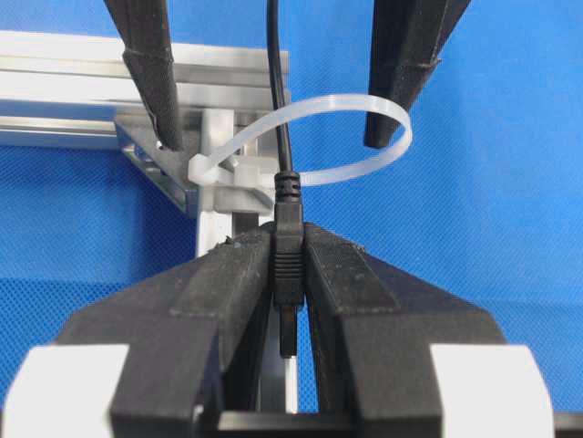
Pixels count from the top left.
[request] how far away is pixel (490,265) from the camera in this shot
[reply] 0.215m
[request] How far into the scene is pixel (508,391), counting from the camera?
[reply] 0.063m
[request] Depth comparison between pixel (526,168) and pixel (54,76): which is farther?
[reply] pixel (526,168)
